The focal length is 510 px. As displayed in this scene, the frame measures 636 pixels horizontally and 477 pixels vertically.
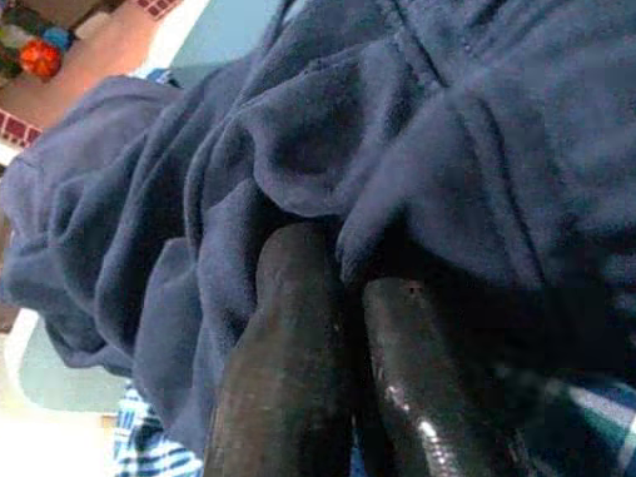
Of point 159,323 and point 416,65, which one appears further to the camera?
point 159,323

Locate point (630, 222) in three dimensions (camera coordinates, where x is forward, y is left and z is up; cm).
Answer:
(7.1, -4.4, 0.2)

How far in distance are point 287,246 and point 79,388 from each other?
29.3cm

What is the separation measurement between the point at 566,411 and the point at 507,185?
0.039 metres

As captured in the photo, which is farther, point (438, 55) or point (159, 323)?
point (159, 323)

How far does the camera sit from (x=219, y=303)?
101 mm

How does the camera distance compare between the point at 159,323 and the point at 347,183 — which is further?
the point at 159,323

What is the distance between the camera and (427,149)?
8.2 cm

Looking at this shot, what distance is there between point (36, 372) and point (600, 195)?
1.092ft

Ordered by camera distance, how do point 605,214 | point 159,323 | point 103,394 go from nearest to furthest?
point 605,214 → point 159,323 → point 103,394

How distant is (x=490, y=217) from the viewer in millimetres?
80

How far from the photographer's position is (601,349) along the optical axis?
3.33 inches

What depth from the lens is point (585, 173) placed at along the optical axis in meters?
0.075

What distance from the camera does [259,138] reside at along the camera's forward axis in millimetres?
103

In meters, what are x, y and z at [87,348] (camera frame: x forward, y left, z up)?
(0.252, 0.117, -0.056)

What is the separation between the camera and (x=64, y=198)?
218 millimetres

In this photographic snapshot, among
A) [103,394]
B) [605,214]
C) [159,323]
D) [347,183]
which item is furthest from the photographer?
[103,394]

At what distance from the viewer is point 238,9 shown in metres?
0.319

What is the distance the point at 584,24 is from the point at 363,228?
0.157 ft

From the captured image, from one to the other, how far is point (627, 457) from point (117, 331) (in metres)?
0.169

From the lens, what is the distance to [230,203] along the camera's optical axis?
0.108 meters

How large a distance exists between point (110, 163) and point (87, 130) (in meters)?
0.049

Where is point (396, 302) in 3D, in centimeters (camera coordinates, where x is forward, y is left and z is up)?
(7.3, -1.1, -0.9)
